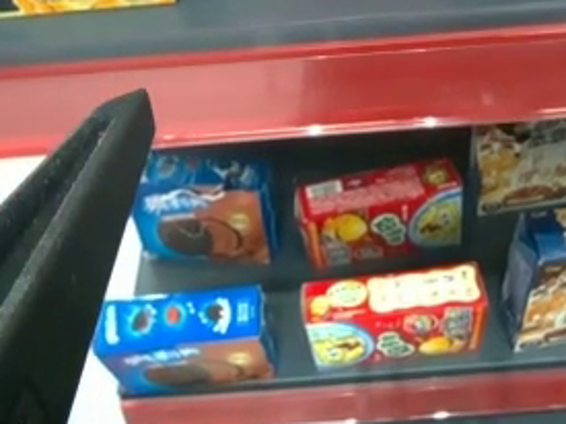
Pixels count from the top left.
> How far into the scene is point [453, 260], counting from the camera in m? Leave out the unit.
0.598
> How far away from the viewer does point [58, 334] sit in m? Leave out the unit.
0.094
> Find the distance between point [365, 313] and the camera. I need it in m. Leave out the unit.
0.514
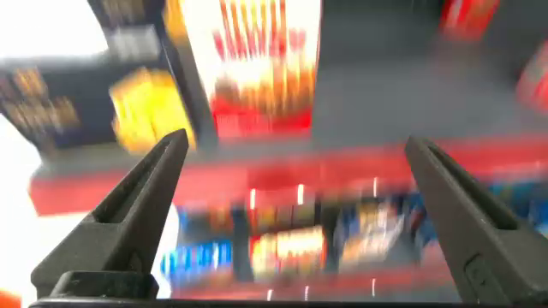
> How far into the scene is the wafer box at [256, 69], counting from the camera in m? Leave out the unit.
0.224
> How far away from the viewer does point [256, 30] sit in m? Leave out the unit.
0.201
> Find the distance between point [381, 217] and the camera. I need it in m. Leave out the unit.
0.472
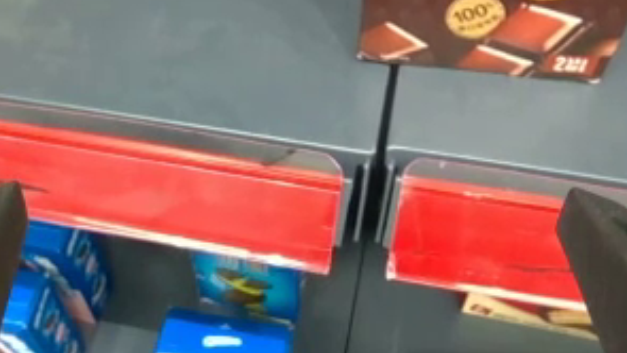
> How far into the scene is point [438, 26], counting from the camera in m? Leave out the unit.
0.261
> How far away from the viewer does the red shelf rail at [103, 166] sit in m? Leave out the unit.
0.263
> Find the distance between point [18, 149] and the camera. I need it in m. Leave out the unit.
0.265
